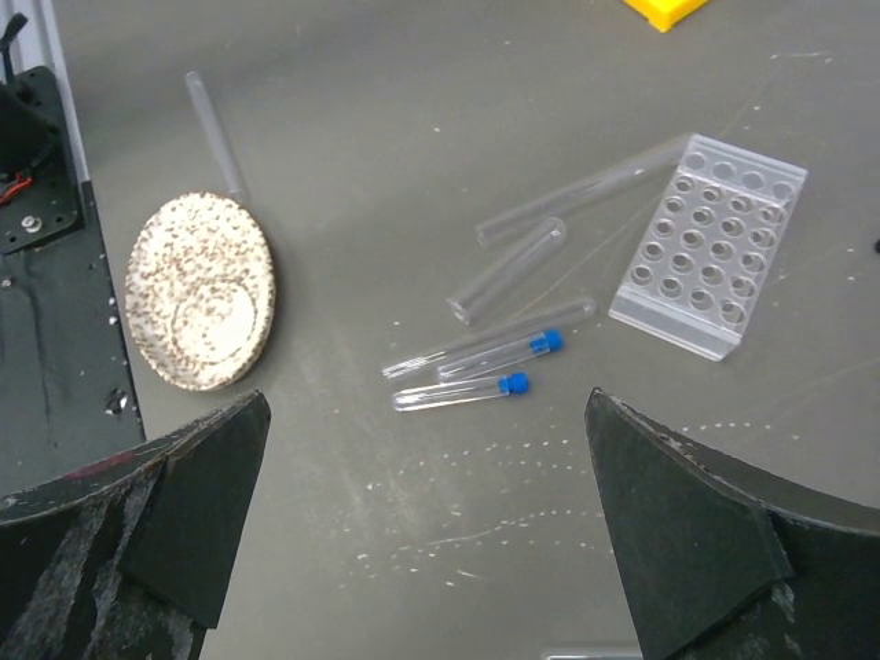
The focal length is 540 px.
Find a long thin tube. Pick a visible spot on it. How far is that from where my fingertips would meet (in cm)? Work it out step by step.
Where the fingertips would meet: at (426, 407), depth ≈ 14.9 cm
Long thin tube: at (579, 310), depth ≈ 36.5 cm
Forward = object depth - fingertip depth = 36.5 - 14.9 = 21.6 cm
Right of the fingertips ≈ 9.8 cm
Down from the fingertips ≈ -3.7 cm
Straight-line distance = √(forward² + right² + down²) = √(21.6² + 9.8² + (-3.7)²) = 24.0 cm
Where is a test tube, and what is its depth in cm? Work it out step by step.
Location: (497, 385)
Edges: (392, 402), (528, 381)
Span in pixels = √((528 - 392)² + (402 - 381)²) = 138 px
Real span ≈ 9.0 cm
Depth = focal length · real span / span in pixels = 540 · 9.0 / 138 = 35.2 cm
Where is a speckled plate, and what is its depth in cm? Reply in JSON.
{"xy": [200, 282], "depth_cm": 40.3}
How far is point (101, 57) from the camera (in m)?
0.51
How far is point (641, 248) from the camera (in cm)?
34.2
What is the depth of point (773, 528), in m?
0.07
